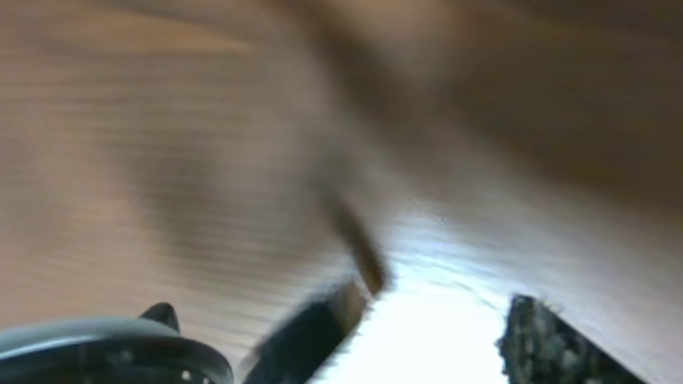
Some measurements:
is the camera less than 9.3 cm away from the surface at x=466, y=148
no

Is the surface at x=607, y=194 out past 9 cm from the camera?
yes

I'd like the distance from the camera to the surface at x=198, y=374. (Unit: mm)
roughly 98 mm

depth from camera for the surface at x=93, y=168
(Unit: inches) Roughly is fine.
roughly 7 in

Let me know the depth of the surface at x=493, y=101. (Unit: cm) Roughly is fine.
roughly 13 cm

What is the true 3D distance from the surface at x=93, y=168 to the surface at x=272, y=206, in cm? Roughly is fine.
roughly 7 cm

